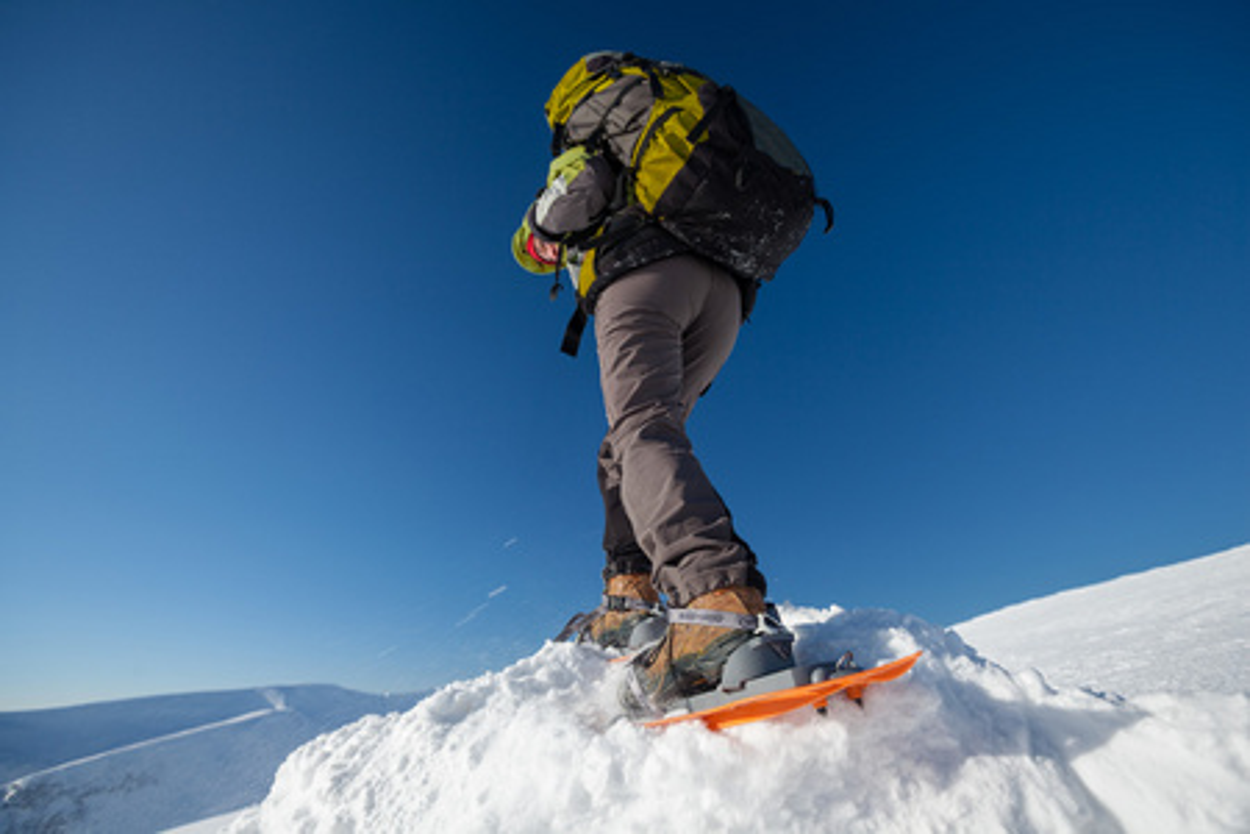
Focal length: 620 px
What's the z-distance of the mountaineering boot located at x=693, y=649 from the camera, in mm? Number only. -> 980
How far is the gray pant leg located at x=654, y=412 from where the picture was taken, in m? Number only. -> 1.202
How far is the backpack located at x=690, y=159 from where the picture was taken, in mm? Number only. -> 1234
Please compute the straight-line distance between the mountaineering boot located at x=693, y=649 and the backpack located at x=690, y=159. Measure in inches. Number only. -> 35.7
